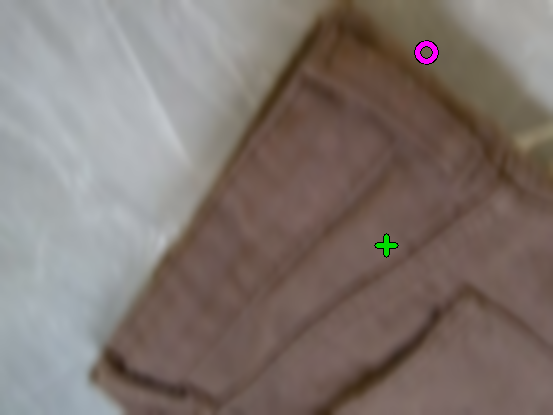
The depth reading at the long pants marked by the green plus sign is 6 inches.
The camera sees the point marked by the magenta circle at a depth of 5 inches.
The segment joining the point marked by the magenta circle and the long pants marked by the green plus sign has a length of 3 inches.
